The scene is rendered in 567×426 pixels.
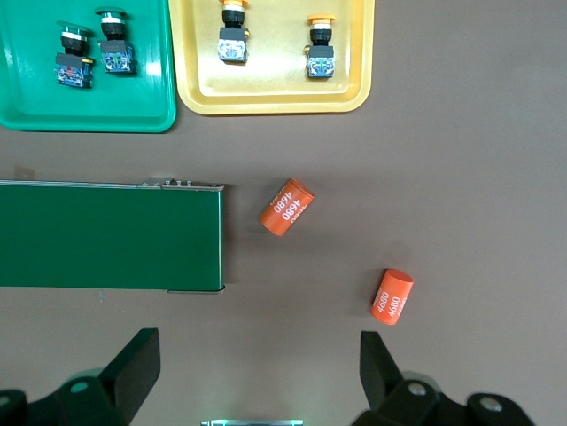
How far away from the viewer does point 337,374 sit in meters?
0.64

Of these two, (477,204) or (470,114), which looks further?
(477,204)

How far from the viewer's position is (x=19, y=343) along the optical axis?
59.4 centimetres

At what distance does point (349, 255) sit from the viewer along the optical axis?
22.49 inches

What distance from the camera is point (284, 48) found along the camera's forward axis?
0.48 meters

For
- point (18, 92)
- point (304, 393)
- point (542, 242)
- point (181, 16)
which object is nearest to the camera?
point (181, 16)

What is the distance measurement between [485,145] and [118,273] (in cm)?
58.4

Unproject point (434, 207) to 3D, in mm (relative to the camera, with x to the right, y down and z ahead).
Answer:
(240, -12, 552)

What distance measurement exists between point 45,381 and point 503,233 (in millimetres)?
848

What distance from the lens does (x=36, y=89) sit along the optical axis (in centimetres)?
48.3

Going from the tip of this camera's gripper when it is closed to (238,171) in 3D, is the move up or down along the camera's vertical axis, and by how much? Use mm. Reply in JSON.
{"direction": "up", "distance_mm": 125}

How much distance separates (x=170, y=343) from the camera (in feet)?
1.99

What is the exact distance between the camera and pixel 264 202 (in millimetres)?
541

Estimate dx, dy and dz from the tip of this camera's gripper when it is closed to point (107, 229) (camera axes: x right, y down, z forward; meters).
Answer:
(-0.235, -0.039, 0.306)

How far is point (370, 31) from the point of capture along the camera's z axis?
0.45m

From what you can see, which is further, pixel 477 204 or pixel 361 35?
pixel 477 204

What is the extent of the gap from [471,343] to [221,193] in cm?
53.2

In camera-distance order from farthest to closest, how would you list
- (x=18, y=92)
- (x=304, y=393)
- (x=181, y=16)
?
(x=304, y=393) > (x=18, y=92) > (x=181, y=16)

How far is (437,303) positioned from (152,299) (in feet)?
1.62

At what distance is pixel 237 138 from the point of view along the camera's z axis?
0.51 metres

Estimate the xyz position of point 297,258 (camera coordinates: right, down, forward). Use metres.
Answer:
(0.019, 0.073, 0.570)

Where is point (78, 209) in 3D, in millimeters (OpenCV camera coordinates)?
(-281, -7, 461)

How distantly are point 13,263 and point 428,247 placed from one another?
0.63 m

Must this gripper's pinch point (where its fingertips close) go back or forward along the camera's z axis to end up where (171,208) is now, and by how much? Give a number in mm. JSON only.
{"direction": "forward", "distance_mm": 302}

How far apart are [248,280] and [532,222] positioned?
0.48m

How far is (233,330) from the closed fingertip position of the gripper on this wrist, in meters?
0.47
